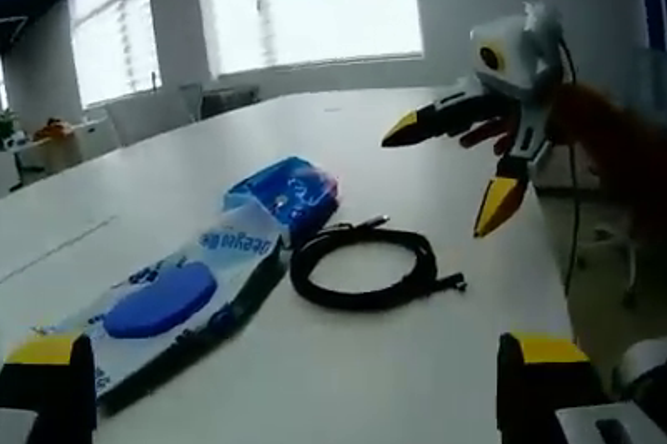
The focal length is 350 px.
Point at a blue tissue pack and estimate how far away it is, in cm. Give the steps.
Location: (294, 189)
Edge pixels: (250, 177), (328, 218)
Apparent size = √((328 - 250)² + (218 - 177)²) = 88 px
Real size ≈ 9.8 cm
Distance = focal length · real size / apparent size = 350 · 9.8 / 88 = 39.0 cm
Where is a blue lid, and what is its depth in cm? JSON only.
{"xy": [182, 289], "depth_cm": 26.9}
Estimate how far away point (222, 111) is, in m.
2.34
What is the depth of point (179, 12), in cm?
278.2
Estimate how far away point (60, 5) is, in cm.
369.2
